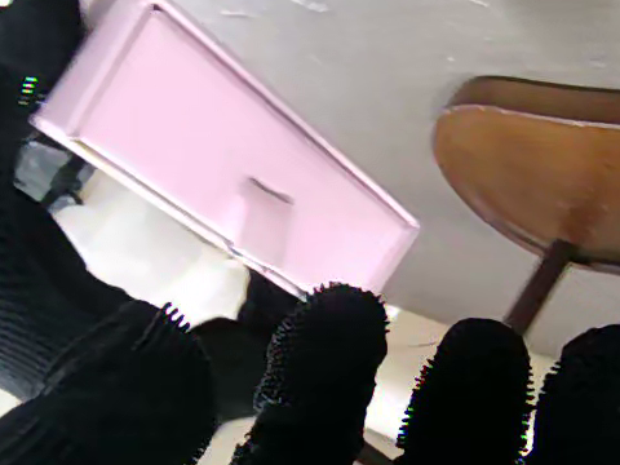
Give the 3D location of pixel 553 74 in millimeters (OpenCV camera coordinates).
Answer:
(96, -60, 288)

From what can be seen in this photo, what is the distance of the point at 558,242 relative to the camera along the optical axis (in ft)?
1.240

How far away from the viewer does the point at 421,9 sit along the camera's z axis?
11.93 inches

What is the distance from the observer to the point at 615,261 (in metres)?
0.362

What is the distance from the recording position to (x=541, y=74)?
0.292 m

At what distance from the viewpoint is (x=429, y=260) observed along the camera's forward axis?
22.53 inches

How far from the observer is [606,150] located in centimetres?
28.9

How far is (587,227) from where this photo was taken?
0.353m

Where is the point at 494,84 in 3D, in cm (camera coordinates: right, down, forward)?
(7.8, -6.1, 31.0)

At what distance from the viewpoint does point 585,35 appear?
261mm

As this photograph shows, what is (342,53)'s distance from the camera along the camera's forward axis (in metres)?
0.368

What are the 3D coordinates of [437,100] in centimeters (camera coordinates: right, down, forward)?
(6.1, -6.1, 35.1)
